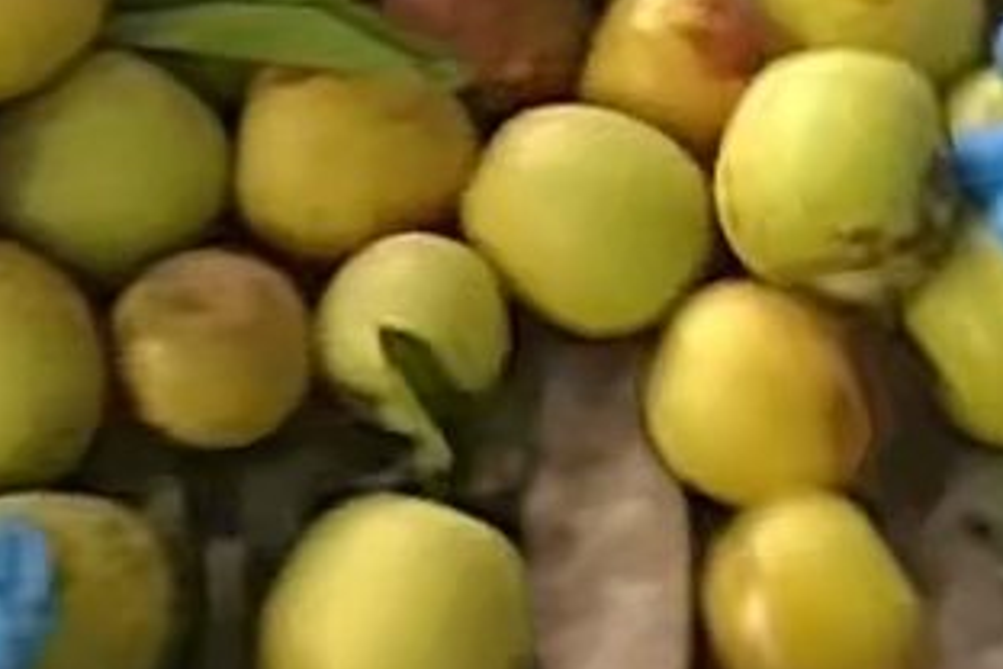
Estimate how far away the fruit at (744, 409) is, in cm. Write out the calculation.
Endpoints: (642, 406), (871, 407)
Real size ~ 3.6 cm
Size in the image = sqrt((871 - 642)**2 + (407 - 406)**2) = 229 px
Focal length ~ 2510 px
Distance from the camera = focal length * real size / size in the image = 2510 * 3.6 / 229 = 39.5 cm
